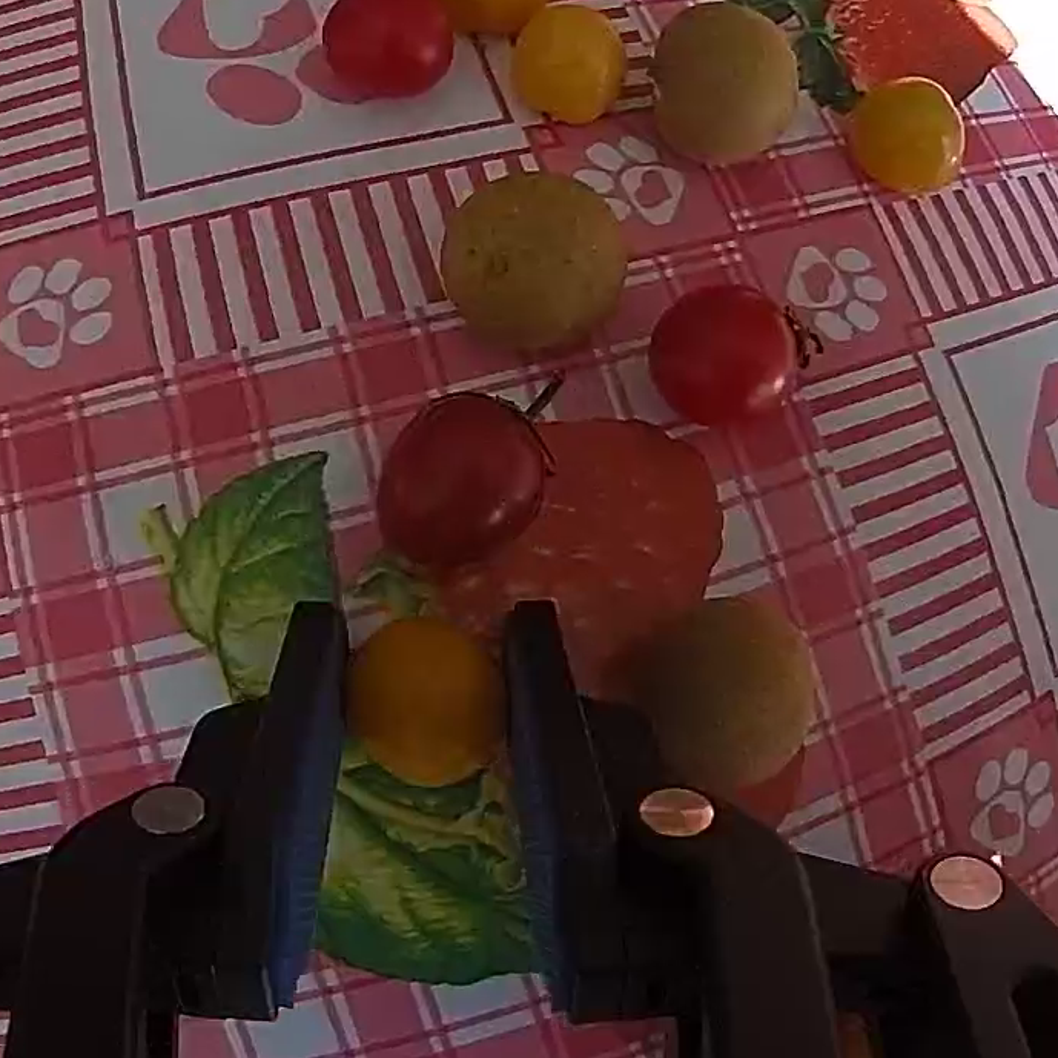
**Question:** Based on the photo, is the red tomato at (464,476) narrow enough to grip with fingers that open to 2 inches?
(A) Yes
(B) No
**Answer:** (A)

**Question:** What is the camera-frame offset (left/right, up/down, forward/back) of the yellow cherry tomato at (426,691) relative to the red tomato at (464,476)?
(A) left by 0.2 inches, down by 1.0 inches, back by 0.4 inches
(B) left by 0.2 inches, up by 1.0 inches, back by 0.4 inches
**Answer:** (A)

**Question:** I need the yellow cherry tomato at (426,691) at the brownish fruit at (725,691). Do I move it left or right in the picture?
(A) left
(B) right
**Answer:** (B)

